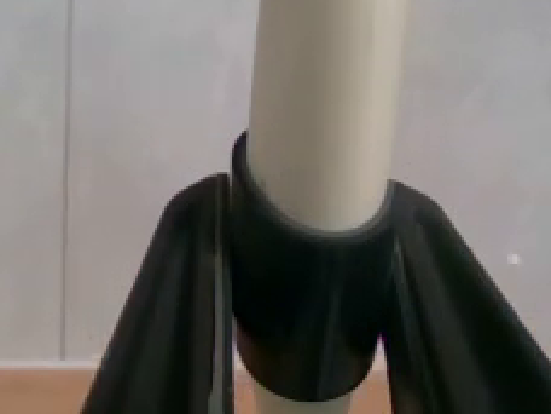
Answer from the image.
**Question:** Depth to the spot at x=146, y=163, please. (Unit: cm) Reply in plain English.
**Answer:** Relative to the camera, the spot at x=146, y=163 sits at a depth of 66 cm.

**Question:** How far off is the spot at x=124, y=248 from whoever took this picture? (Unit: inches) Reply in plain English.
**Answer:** The range from the camera to the spot at x=124, y=248 is 27 in.

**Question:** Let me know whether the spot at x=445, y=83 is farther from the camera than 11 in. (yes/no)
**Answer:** yes

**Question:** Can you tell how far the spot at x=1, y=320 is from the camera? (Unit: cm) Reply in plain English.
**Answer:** The spot at x=1, y=320 sits 70 cm from the camera.

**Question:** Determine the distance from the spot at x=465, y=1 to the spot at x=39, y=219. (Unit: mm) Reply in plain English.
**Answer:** The direct distance between the spot at x=465, y=1 and the spot at x=39, y=219 works out to 400 mm.

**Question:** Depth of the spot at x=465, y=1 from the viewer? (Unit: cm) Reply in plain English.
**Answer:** The distance from the camera to the spot at x=465, y=1 is 66 cm.

